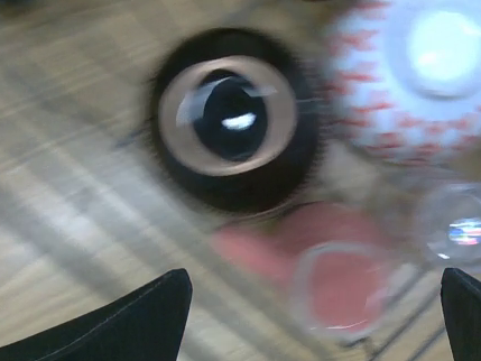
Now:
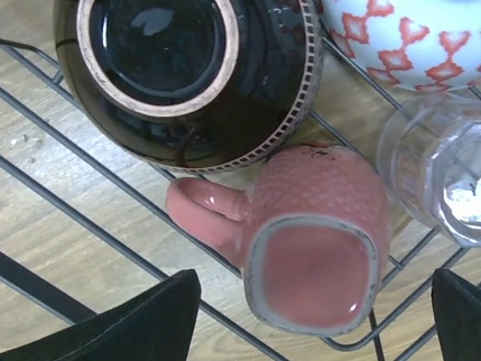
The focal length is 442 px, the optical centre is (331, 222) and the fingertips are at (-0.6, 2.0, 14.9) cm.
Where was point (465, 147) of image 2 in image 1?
[446, 201]
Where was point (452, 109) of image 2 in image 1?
[434, 176]
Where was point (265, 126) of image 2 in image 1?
[289, 185]
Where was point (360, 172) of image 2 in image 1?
[367, 220]
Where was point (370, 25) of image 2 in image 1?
[376, 114]
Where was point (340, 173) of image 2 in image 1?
[353, 219]
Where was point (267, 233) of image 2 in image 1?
[309, 257]
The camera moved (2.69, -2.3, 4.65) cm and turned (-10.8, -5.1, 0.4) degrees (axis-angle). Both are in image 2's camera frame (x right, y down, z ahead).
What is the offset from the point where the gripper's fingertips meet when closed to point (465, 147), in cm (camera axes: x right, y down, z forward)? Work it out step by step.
Same point in image 1: (446, 201)
Lens distortion: small
With the camera's turn undone = (446, 201) rotated by (10.8, 5.1, -0.4) degrees = (493, 113)
Shift in y = 113 − 147 = -34 px
Pixels from centre = 113 − 222 = -109 px
Depth = (focal length × move down − pixels from centre × move ahead) ÷ shift = (442 × (-2.3) − (-109) × 4.65) ÷ (-34) = (-1016.6 − (-506.85)) ÷ (-34) = -509.75 ÷ (-34) = 15.0 cm
Right of the camera = (x − centre x) × depth ÷ focal length = (465 − 331) × 15.0 ÷ 442 = 4.5 cm
Down from the camera = (y − centre y) × depth ÷ focal length = (147 − 222) × 15.0 ÷ 442 = -2.5 cm
Offset = (right, down, depth) − fingertips = (4.5, -2.5, 15.0) − (-0.6, 2.0, 14.9) = (5.1, -4.5, 0.1) cm
Between the fingers? no
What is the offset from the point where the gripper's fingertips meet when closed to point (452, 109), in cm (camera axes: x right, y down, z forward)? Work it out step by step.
Same point in image 1: (434, 176)
Lens distortion: small
With the camera's turn undone = (434, 176) rotated by (10.8, 5.1, -0.4) degrees = (481, 86)
Shift in x = 481 − 452 = 29 px
Pixels from centre = 481 − 331 = 150 px
Depth = (focal length × move right − pixels from centre × move ahead) ÷ shift = (442 × 2.69 − 150 × 4.65) ÷ 29 = (1188.98 − 697.5) ÷ 29 = 491.48 ÷ 29 = 16.9 cm
Right of the camera = (x − centre x) × depth ÷ focal length = (452 − 331) × 16.9 ÷ 442 = 4.6 cm
Down from the camera = (y − centre y) × depth ÷ focal length = (109 − 222) × 16.9 ÷ 442 = -4.3 cm
Offset = (right, down, depth) − fingertips = (4.6, -4.3, 16.9) − (-0.6, 2.0, 14.9) = (5.2, -6.3, 2.0) cm
Between the fingers? no
